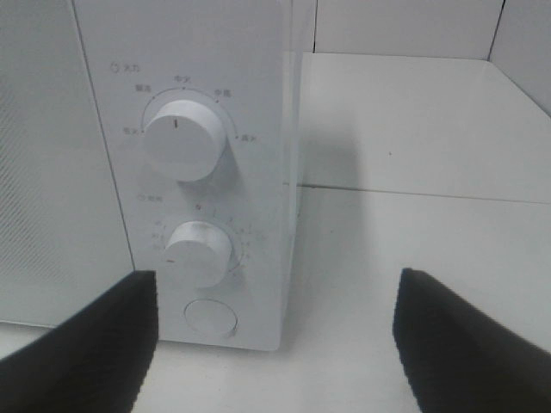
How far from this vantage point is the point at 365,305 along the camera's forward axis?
1.190 ft

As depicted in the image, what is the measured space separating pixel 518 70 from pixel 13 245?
0.869 meters

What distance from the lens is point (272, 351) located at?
1.052 ft

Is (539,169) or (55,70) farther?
(539,169)

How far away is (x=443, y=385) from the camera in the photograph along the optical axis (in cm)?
9.3

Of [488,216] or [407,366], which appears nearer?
[407,366]

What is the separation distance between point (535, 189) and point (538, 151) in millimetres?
117

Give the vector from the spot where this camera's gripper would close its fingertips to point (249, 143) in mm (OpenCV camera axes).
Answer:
(-13, -55, 95)

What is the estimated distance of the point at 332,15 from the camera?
37.68 inches

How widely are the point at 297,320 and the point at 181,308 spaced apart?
103 millimetres

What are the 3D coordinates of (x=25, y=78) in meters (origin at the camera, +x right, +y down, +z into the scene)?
(-0.121, -0.054, 0.210)

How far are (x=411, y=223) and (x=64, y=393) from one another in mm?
433

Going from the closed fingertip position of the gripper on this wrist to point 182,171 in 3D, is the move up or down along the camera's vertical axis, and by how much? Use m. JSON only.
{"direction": "up", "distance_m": 0.040}

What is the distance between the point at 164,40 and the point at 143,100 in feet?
0.104

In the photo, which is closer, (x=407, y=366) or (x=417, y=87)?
(x=407, y=366)

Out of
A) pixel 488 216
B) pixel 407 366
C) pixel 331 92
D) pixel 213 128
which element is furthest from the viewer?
pixel 331 92

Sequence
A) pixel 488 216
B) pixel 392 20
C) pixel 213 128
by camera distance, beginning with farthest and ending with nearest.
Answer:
pixel 392 20 → pixel 488 216 → pixel 213 128

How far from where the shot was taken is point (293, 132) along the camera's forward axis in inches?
10.83

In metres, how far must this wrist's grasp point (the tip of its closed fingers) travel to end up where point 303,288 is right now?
0.263

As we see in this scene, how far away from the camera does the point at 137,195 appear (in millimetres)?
241

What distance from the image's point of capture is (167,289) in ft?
0.913

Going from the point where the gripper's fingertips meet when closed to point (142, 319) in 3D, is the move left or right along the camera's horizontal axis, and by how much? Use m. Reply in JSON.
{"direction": "left", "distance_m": 0.033}

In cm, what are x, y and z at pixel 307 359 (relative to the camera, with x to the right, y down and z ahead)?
(2.4, 12.4, 31.6)

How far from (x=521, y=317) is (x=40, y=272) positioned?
36.6 centimetres

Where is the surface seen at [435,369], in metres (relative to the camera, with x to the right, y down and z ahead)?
(0.036, 0.040, 0.097)

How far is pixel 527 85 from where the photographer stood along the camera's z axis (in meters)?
0.787

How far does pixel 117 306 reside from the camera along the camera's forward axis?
94mm
